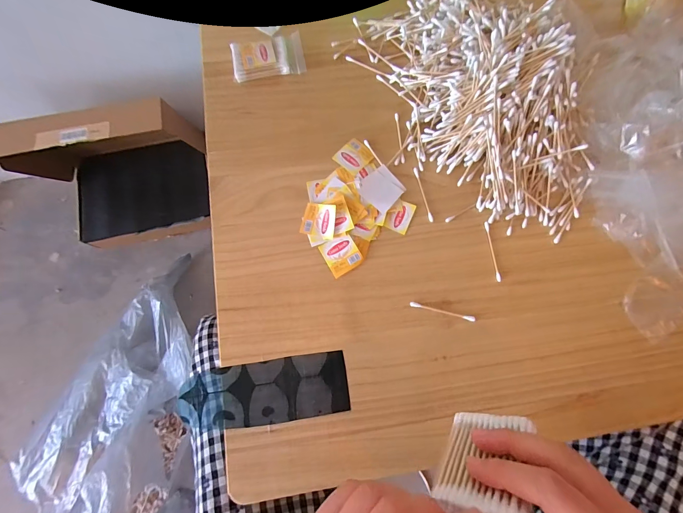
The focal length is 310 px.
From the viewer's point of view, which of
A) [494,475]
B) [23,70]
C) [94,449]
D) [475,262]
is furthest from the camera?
[23,70]

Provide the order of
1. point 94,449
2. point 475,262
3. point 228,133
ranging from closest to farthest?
1. point 475,262
2. point 228,133
3. point 94,449

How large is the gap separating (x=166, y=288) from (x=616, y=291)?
784mm

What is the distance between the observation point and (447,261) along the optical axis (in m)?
0.36

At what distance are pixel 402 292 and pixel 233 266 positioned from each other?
0.19 m

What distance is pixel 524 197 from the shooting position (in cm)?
37.1

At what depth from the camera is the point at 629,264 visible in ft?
1.19

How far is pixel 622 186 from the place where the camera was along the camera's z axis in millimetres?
380

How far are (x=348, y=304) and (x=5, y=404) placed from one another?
976 millimetres

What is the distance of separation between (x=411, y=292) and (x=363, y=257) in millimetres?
67

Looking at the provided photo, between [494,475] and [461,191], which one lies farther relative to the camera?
[461,191]

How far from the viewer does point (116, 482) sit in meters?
0.53

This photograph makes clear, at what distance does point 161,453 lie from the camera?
2.149 ft

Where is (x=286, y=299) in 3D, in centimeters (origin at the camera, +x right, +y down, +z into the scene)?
(-6.1, 4.8, 35.1)

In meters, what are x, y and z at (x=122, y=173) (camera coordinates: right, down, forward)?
(-0.577, -0.218, 0.829)

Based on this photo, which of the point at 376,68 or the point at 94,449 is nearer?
the point at 376,68

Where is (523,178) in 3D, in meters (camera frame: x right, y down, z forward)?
(0.216, -0.093, 0.372)

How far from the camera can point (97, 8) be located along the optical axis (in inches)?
46.76

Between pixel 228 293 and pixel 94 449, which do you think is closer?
pixel 228 293

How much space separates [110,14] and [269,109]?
1393mm

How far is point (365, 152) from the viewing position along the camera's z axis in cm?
39.7

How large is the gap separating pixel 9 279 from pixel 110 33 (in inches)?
40.77

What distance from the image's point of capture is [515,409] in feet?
1.06
